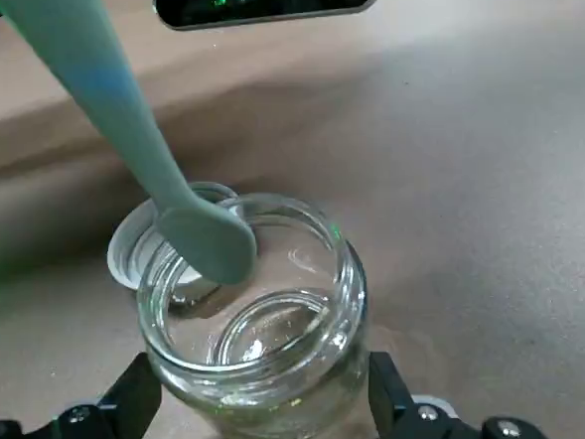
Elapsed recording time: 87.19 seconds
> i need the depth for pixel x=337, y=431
15.3 cm, roughly.
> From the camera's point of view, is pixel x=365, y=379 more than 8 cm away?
Yes
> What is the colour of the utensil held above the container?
The utensil is a muted green.
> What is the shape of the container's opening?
Round
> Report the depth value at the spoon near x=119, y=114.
Approximately 11.3 cm.
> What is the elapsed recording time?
The elapsed recording time is 87.19 seconds.
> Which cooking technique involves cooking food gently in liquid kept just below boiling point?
Simmering
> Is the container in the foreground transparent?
Yes, the container in the foreground is transparent.
